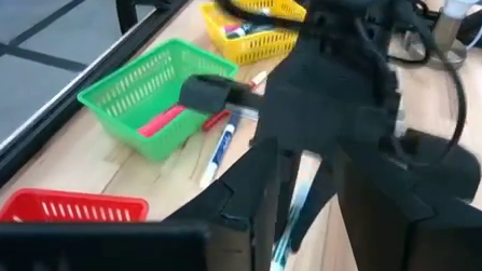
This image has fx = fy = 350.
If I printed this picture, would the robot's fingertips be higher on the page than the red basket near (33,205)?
yes

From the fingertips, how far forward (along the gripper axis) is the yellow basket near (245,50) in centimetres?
40.5 cm

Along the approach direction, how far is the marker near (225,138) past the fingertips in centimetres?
27.2 cm

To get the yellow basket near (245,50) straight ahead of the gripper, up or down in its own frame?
down

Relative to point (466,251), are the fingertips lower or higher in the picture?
higher

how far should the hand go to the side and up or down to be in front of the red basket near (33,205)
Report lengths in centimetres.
21.5 cm left, then 13.3 cm down

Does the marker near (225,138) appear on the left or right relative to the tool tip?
left

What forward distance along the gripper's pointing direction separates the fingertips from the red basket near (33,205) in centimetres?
14.3 cm

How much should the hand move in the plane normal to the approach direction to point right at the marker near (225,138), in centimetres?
7.2 cm left, then 13.7 cm down

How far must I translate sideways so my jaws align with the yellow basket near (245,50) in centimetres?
5.8 cm left

